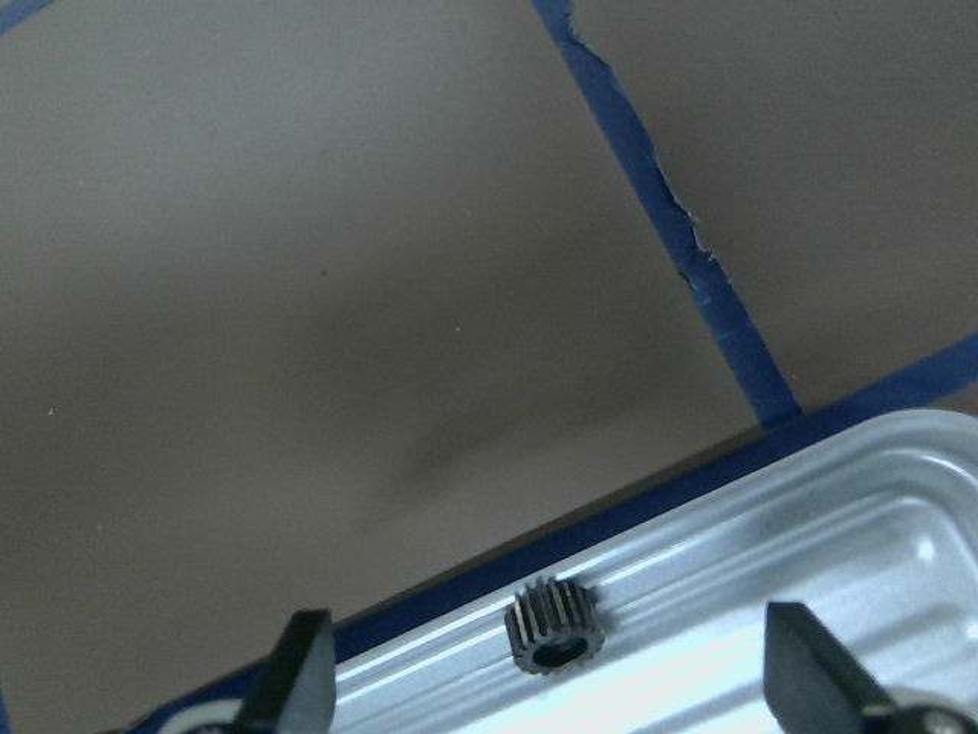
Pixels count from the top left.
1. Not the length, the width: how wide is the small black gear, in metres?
0.020 m.
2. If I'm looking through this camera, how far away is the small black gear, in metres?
0.159 m.
